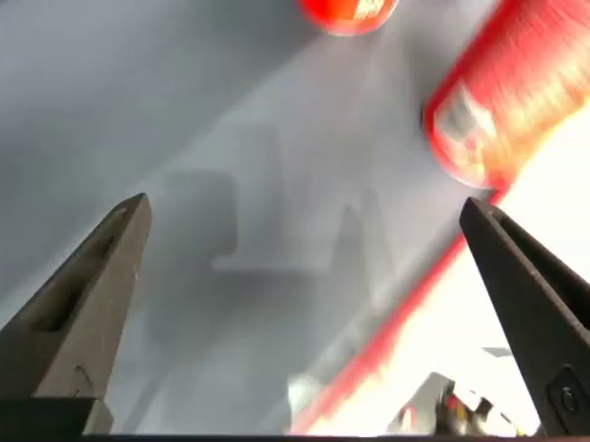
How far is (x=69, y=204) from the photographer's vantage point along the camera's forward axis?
21.0 centimetres

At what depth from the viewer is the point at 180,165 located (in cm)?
22.1

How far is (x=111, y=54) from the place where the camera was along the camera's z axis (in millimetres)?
241

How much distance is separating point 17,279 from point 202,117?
129mm

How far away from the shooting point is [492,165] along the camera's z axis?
214mm

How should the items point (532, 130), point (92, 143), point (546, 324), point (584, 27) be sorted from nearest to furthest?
1. point (546, 324)
2. point (584, 27)
3. point (532, 130)
4. point (92, 143)

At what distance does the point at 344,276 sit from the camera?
0.207m

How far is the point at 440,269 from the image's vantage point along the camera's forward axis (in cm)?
21.5

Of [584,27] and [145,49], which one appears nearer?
[584,27]

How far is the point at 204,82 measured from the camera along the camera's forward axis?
0.786ft

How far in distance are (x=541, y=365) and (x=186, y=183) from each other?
0.587ft

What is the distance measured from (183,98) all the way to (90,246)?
0.160 m

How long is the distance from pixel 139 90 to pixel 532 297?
0.735 feet

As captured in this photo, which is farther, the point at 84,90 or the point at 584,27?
the point at 84,90

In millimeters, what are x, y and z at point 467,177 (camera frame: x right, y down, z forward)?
(96, -24, 228)

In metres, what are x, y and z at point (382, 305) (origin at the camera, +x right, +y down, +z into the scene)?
(0.044, 0.043, 0.205)

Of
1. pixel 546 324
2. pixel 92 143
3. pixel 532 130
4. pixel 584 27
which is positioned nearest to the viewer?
pixel 546 324

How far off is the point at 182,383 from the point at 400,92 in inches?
7.94

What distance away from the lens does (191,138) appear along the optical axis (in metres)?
0.227

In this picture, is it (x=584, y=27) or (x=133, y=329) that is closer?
(x=584, y=27)

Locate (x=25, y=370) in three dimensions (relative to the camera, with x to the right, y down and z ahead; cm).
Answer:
(-4.5, 2.5, 6.5)

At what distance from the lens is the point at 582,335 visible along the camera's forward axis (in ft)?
0.257

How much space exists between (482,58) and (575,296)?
0.384 feet
